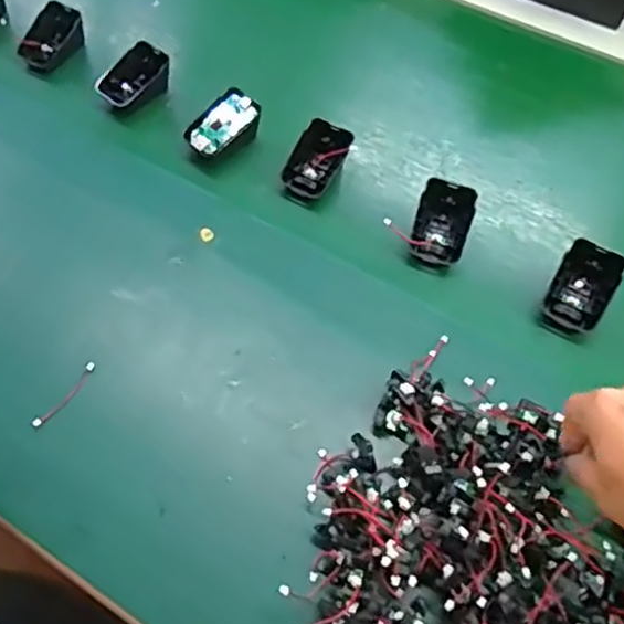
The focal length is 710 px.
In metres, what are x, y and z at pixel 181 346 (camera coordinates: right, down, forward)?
(-0.099, 0.024, 0.528)

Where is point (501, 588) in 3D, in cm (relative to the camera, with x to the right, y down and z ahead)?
(10.9, 15.9, 44.5)

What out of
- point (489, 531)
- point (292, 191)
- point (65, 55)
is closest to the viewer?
point (489, 531)

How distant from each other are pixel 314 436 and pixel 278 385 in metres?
0.045

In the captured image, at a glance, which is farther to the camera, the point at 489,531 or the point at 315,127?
the point at 315,127

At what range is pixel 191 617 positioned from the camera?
464 mm

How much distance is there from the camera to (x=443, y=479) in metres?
0.470

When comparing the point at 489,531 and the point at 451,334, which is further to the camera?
the point at 451,334

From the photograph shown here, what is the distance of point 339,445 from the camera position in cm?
50.1

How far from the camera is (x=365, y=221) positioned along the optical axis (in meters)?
0.611

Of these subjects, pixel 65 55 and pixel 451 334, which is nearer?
pixel 451 334

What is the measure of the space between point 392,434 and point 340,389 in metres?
0.047

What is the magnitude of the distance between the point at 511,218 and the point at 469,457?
244 mm

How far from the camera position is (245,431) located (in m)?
0.503

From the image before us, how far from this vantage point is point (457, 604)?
0.440 meters

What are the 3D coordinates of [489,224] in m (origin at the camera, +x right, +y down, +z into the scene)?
(0.151, -0.077, 0.625)

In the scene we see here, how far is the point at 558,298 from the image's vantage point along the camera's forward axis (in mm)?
578

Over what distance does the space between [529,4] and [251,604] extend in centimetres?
69.2

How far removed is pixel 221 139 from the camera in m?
0.619

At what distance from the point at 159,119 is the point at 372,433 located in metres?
0.349

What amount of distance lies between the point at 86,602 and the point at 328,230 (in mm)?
344

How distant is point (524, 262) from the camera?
1.968ft

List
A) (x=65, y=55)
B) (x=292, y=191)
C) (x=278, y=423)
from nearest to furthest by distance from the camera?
(x=278, y=423), (x=292, y=191), (x=65, y=55)
